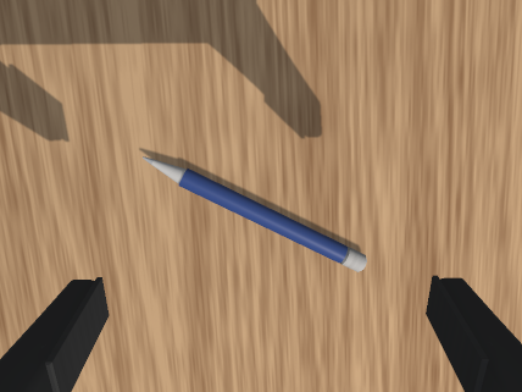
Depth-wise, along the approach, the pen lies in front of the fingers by five centimetres.
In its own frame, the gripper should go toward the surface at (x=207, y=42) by two centimetres to the left and five centimetres up.
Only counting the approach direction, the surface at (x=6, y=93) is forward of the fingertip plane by six centimetres.
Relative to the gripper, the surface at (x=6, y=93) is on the left.
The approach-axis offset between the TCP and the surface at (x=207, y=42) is six centimetres.
